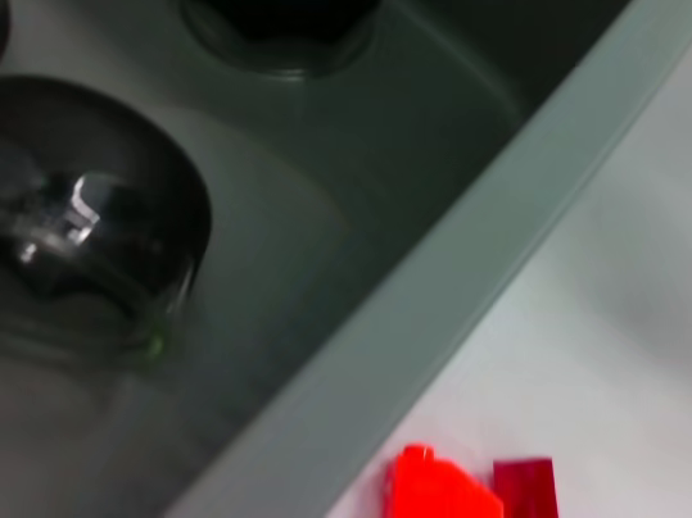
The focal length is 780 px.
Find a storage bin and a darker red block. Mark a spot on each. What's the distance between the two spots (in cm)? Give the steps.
Storage bin: at (512, 177), depth ≈ 9.5 cm
Darker red block: at (527, 489), depth ≈ 22.6 cm
Offset across the image ≈ 8.6 cm
Depth offset = 22.6 − 9.5 = 13.1 cm
Total distance = √(offset across the image² + depth offset²) = √(8.6² + 13.1²) = 15.7 cm
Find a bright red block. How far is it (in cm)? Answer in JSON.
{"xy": [437, 486], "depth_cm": 21.6}
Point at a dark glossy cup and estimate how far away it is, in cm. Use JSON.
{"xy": [90, 236], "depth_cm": 16.9}
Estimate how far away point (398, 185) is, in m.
0.28
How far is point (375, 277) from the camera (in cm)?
25.5
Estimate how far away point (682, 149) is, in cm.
31.5
